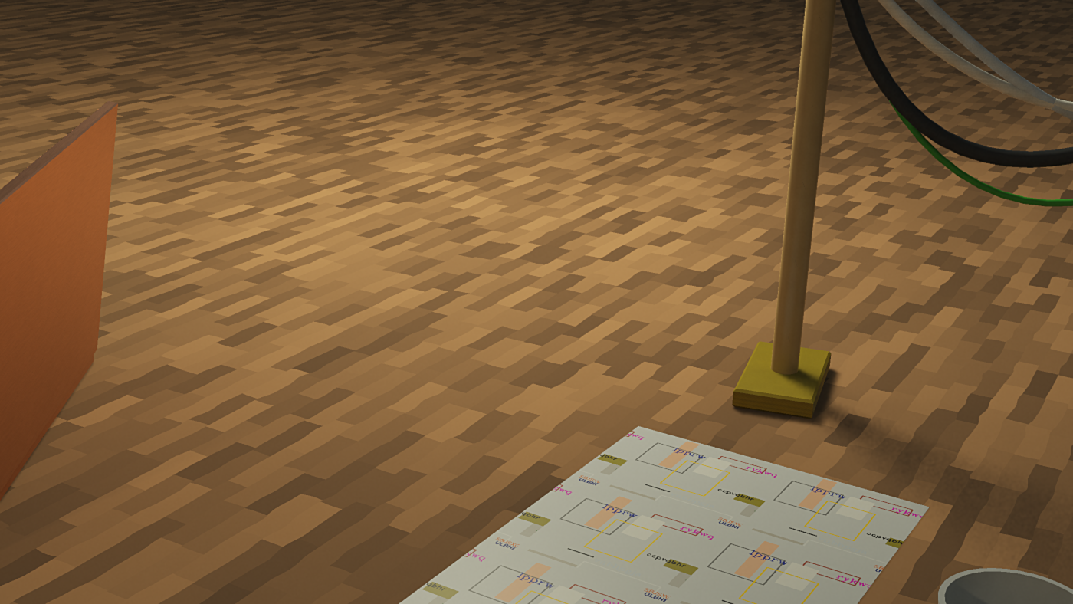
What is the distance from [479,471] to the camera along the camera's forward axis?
903 millimetres

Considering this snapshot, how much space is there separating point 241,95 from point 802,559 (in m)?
1.440

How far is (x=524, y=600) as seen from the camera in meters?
0.756

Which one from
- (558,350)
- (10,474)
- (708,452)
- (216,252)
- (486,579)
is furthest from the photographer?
(216,252)

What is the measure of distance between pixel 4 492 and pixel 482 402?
334 mm

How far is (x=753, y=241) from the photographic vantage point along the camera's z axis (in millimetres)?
1414

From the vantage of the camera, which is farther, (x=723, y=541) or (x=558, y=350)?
(x=558, y=350)

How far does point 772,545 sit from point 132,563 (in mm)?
375

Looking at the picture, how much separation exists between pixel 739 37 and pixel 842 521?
200.5 cm

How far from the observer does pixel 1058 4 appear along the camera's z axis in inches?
134.30

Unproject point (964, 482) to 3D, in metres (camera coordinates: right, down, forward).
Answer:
(0.285, 0.120, 0.909)

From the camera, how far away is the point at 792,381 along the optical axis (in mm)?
1025

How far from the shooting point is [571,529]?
83.3cm

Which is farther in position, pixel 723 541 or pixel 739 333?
pixel 739 333

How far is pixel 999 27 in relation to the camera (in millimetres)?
2985

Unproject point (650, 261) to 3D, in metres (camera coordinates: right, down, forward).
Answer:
(0.111, -0.039, 1.338)

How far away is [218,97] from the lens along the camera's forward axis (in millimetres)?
2014

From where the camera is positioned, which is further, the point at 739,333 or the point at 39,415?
the point at 739,333

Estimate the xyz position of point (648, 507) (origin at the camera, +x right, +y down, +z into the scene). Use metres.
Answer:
(0.071, 0.129, 0.863)

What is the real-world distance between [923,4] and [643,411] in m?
0.345

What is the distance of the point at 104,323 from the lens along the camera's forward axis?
1.134m

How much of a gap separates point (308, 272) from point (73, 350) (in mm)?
325

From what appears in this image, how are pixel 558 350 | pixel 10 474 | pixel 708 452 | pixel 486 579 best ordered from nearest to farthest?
pixel 486 579 < pixel 10 474 < pixel 708 452 < pixel 558 350
